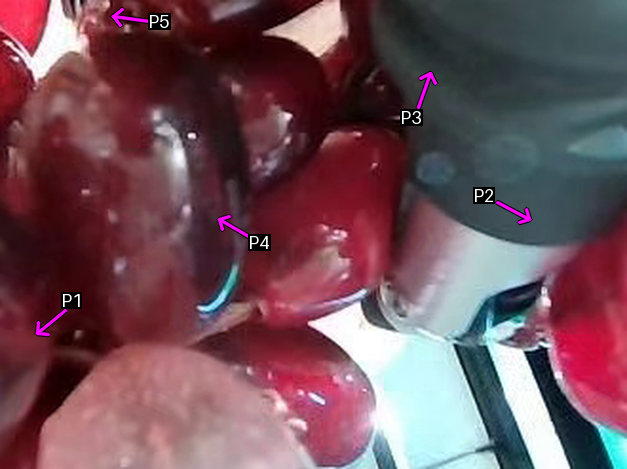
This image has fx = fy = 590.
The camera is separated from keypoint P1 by 5.8 centimeters.
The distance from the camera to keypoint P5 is 7.6 centimeters.
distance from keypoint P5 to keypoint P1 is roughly 4.4 centimeters
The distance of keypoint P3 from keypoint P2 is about 1.9 centimeters.
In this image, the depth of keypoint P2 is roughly 6.5 centimeters.
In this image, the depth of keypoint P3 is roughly 5.7 centimeters.
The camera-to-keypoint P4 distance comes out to 6.5 centimeters.
